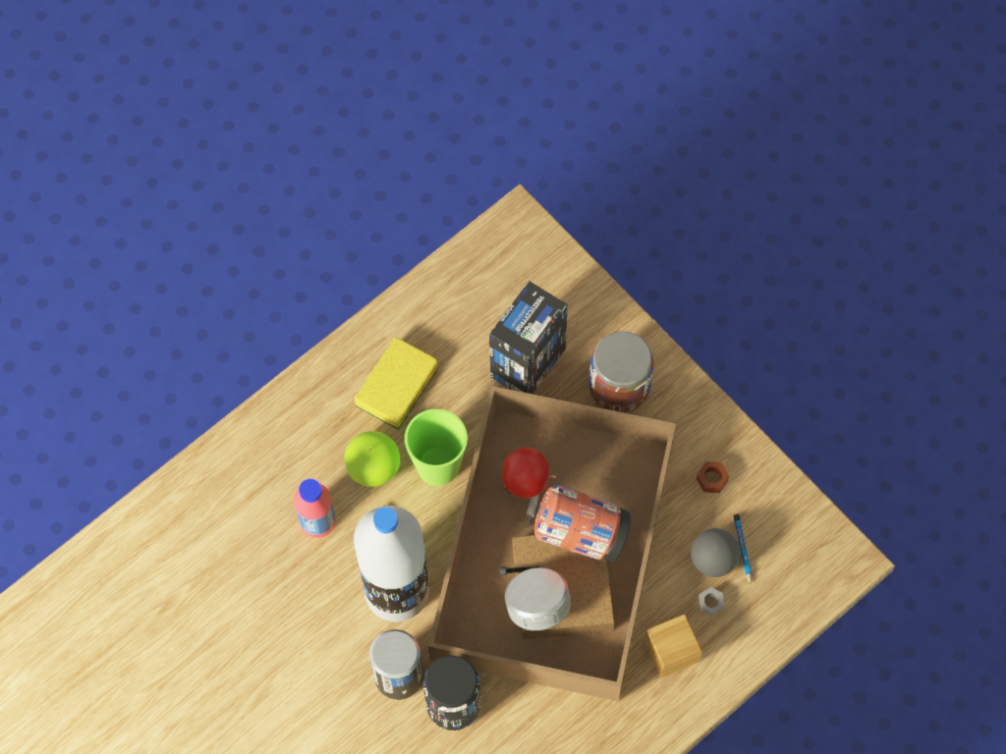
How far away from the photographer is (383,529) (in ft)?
9.781

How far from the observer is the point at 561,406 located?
10.838 feet

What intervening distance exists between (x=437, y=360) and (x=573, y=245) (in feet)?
0.896

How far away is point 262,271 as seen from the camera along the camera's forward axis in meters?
4.279

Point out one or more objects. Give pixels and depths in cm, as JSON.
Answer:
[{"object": "block", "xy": [673, 645], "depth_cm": 318.5}, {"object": "jar", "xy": [452, 692], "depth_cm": 308.9}]

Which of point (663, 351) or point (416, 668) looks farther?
point (663, 351)

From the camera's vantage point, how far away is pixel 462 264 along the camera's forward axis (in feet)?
11.344

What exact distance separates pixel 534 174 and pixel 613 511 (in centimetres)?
128.3

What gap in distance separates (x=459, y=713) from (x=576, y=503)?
318 millimetres

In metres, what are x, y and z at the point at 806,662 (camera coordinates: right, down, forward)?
(0.507, 0.477, 4.004)

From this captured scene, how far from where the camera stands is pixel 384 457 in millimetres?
3278

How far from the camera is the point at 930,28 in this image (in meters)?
4.454

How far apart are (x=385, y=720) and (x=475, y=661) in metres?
0.147

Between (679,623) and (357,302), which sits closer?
(679,623)

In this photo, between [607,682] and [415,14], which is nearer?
[607,682]

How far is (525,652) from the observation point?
323.8cm

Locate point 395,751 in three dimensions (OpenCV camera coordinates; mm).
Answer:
(-143, 500, 3192)

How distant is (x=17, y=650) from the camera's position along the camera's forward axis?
3.248 m
